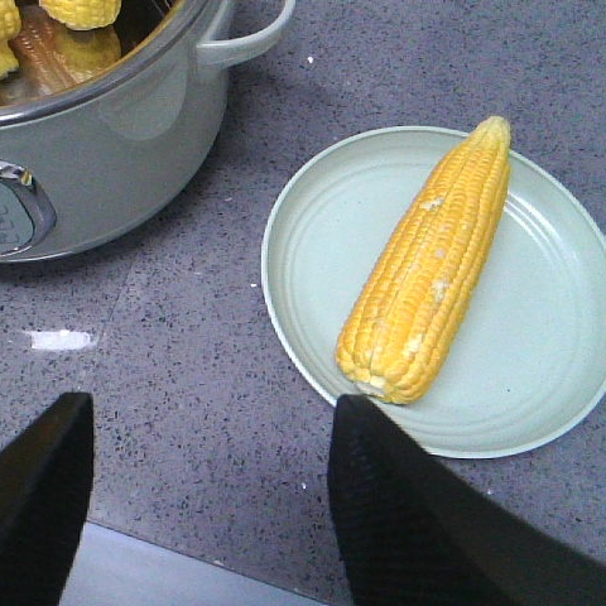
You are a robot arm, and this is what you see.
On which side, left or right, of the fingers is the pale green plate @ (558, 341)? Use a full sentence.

For alignment with the pale green plate @ (558, 341), the direction of travel is right.

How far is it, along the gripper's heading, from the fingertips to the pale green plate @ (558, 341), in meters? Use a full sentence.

Looking down the gripper's axis, the fingertips are behind the pale green plate @ (558, 341) by 0.211 meters.

